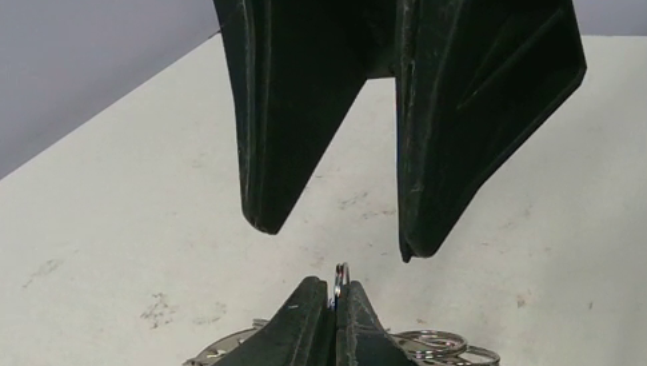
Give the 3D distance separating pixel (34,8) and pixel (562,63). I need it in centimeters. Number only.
73.5

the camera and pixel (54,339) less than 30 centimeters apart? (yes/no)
No.

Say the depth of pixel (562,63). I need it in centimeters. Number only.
16.9

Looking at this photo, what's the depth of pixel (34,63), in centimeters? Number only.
75.2

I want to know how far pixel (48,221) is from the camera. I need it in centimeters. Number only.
58.4

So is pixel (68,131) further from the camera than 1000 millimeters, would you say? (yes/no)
No.

